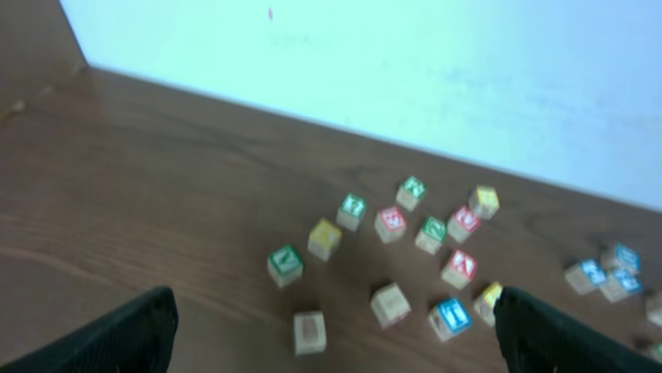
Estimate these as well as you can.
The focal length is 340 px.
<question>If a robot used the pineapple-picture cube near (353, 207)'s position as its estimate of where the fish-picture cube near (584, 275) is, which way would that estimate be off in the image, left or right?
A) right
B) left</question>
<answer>B</answer>
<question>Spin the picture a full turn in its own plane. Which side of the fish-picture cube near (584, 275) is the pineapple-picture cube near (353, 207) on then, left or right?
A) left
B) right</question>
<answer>A</answer>
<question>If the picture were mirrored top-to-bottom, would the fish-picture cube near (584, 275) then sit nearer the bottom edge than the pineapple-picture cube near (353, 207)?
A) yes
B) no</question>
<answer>B</answer>
